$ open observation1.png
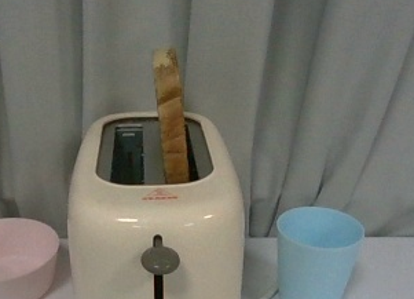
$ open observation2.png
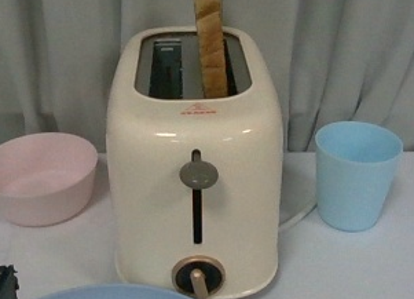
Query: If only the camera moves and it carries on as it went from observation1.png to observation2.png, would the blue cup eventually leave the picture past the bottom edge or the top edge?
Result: the top edge
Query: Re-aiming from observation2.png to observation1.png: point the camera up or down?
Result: up
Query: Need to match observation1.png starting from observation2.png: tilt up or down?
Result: up
